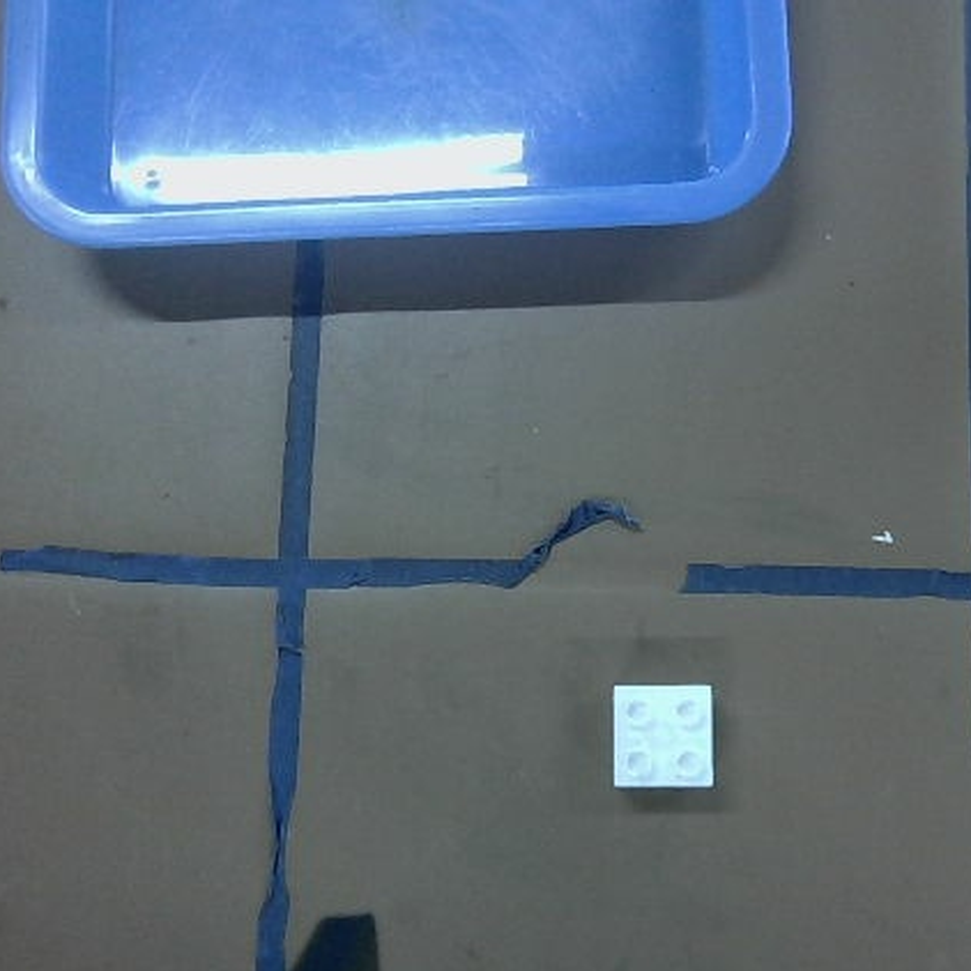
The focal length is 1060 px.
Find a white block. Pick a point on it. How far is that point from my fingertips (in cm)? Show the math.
Where the fingertips would meet: pixel (700, 944), depth ≈ 16.0 cm
White block: pixel (663, 723), depth ≈ 33.7 cm
Forward = object depth − fingertip depth = 33.7 − 16.0 = 17.7 cm
Right of the fingertips ≈ 0.0 cm
Down from the fingertips ≈ -0.3 cm
Distance = √(forward² + right² + down²) = √(17.7² + 0.0² + (-0.3)²) = 17.7 cm
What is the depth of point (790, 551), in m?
0.351
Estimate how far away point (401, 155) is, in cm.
38.9
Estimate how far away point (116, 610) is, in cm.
35.2
